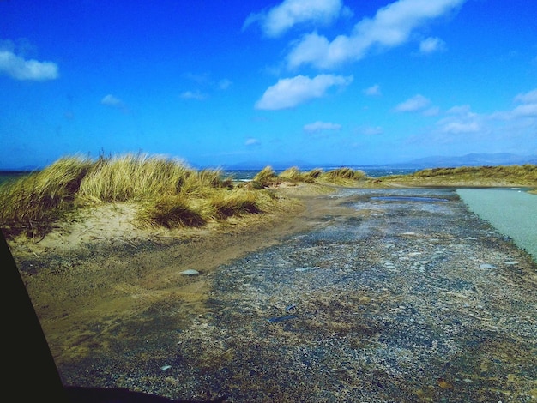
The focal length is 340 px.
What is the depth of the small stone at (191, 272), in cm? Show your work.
Edge pixels: (179, 273), (199, 271)
Actual size: about 22.9 cm
Size in pixels = sqrt((199 - 179)^2 + (273 - 271)^2) = 20 px
Distance from the camera = focal length * actual size / size in pixels = 340 * 22.9 / 20 = 389.3 cm
